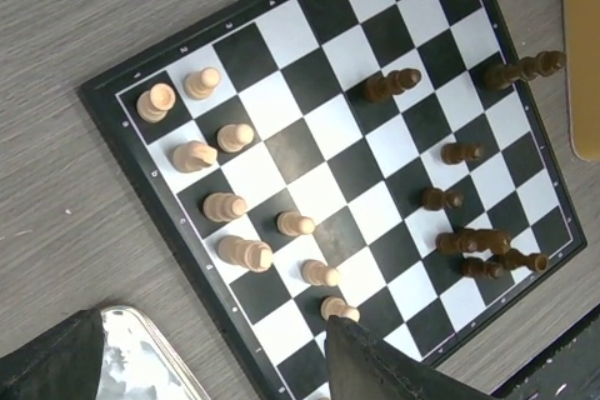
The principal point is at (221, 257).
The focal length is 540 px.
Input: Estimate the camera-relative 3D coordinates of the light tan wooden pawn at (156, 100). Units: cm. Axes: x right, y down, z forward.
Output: (-3.3, -8.1, 27.9)
